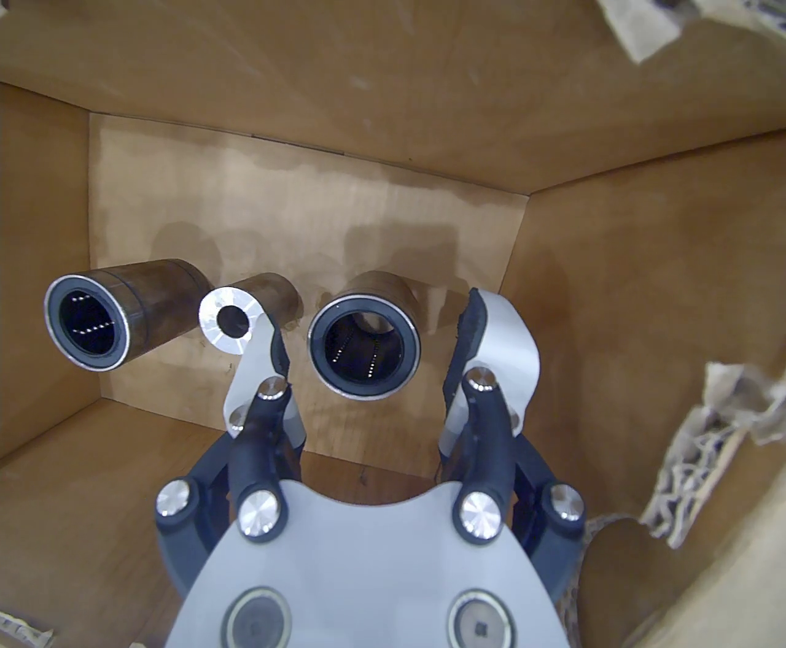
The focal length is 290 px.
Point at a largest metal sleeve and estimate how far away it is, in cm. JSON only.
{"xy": [83, 318], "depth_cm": 14.9}
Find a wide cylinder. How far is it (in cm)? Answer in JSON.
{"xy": [364, 338], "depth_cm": 17.5}
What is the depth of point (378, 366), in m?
0.146
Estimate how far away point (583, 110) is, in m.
0.066
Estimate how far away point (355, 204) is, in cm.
17.8
